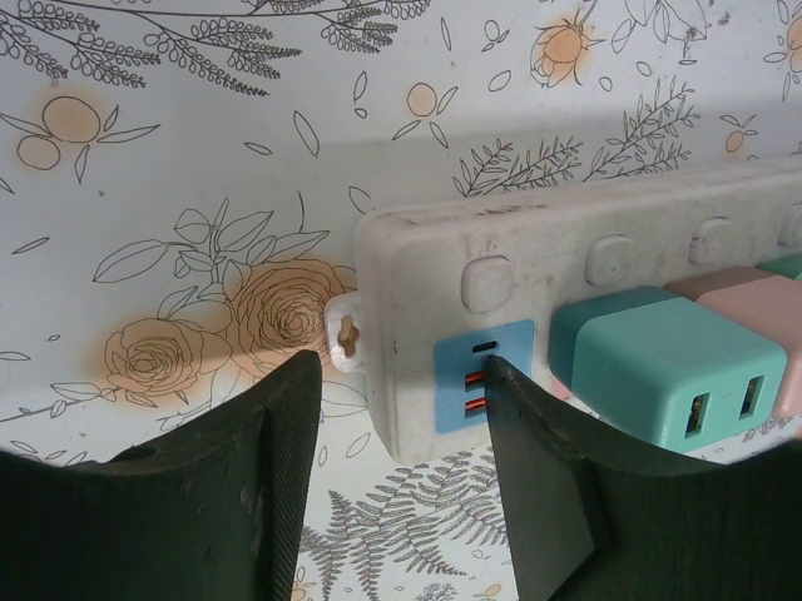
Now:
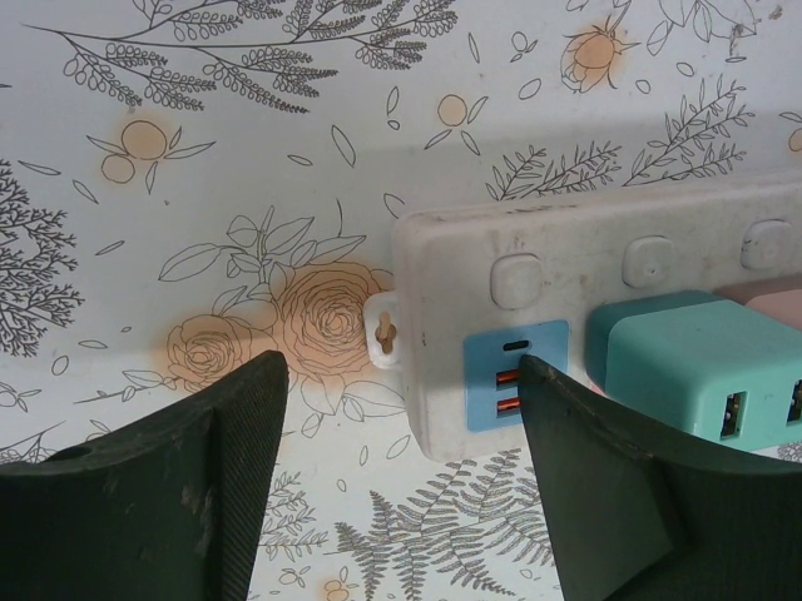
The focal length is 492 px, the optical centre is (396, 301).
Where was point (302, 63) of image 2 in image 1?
[261, 39]
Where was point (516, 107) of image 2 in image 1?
[486, 99]
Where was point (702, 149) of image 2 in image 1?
[654, 148]
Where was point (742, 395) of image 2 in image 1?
[706, 395]
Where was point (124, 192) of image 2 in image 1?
[48, 180]
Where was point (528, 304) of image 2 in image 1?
[499, 305]
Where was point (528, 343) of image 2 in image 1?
[496, 344]
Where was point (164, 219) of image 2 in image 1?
[99, 213]
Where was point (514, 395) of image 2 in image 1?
[481, 395]
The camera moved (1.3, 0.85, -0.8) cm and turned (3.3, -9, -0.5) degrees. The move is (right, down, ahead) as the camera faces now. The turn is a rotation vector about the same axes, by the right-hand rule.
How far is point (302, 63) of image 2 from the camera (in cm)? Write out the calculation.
Same point in image 1: (261, 39)
Lens distortion: small
Without the rotation = (261, 39) rotated by (-3.3, 9, 0.5) degrees = (346, 80)
Parallax in x = 346 - 302 = 44 px
Pixels from centre = 346 - 396 = -50 px
Depth = (focal length * move right - pixels from centre * move ahead) / parallax = (492 * 1.3 - (-50) * (-0.8)) / 44 = (639.6 - 40) / 44 = 599.6 / 44 = 13.6 cm
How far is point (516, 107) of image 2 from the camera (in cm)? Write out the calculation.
Same point in image 1: (486, 99)
Lens distortion: small
Without the rotation = (486, 99) rotated by (-3.3, 9, 0.5) degrees = (568, 125)
Parallax in x = 568 - 516 = 52 px
Pixels from centre = 568 - 396 = 172 px
Depth = (focal length * move right - pixels from centre * move ahead) / parallax = (492 * 1.3 - 172 * (-0.8)) / 52 = (639.6 - (-137.6)) / 52 = 777.2 / 52 = 14.9 cm
